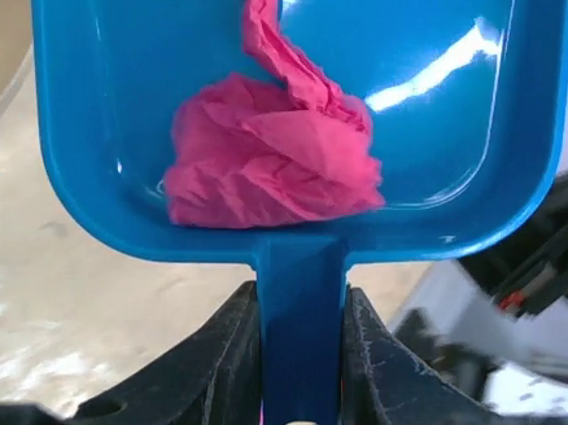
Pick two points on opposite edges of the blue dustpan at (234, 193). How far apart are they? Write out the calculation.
Real span ≈ 10.9 cm
Edge pixels: (57, 193), (544, 193)
Span in pixels = 544 − 57 = 487 px
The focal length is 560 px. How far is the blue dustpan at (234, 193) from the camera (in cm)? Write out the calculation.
Depth = focal length × real span / span in pixels = 560 × 10.9 / 487 = 12.5 cm
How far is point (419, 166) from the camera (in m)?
0.144
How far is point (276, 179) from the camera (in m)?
0.132
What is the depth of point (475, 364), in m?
0.601
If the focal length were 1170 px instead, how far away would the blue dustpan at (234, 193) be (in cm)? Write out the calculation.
Depth = focal length × real span / span in pixels = 1170 × 10.9 / 487 = 26.2 cm
